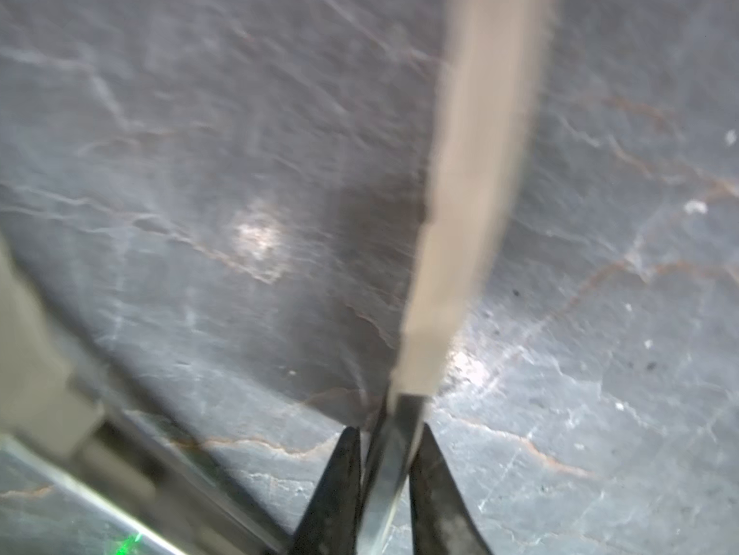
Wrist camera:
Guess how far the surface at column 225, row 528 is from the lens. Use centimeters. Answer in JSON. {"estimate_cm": 11.5}
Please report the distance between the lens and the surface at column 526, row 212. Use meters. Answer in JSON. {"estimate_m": 0.073}
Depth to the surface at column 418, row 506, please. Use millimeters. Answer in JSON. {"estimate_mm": 68}
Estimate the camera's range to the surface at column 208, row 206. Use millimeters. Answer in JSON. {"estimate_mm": 74}
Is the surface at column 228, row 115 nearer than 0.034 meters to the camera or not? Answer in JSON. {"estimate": false}
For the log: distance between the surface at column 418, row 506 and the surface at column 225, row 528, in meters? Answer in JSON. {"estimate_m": 0.082}
